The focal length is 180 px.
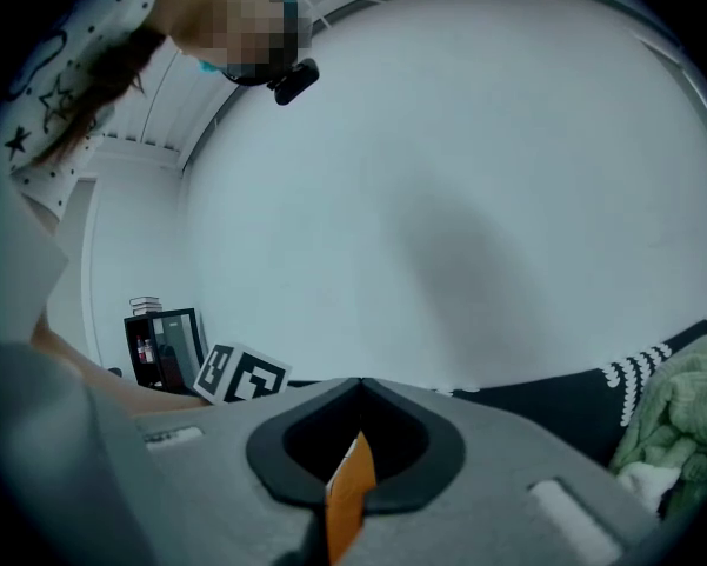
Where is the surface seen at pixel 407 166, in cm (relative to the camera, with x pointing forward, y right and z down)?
(42.8, 14.5, -32.1)

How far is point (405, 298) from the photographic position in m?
0.45

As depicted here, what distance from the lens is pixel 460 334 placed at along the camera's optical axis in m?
0.38

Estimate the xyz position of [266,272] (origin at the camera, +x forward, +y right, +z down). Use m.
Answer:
(0.705, -0.364, -0.046)

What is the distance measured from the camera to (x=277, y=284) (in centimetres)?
67.5

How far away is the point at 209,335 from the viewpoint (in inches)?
43.22

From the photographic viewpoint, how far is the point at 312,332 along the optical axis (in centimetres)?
59.9

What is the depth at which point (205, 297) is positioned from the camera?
108.7cm

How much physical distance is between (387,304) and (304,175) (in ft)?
1.80

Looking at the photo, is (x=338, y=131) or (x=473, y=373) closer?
(x=473, y=373)

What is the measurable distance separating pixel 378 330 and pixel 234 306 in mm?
801

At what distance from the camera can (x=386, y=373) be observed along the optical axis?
47.6 cm

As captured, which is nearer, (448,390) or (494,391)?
(494,391)

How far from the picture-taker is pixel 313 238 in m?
0.58

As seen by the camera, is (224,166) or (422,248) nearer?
(422,248)

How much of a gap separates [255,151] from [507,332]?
1275mm

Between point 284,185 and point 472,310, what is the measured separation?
2.552 feet

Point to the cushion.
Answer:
(352, 487)
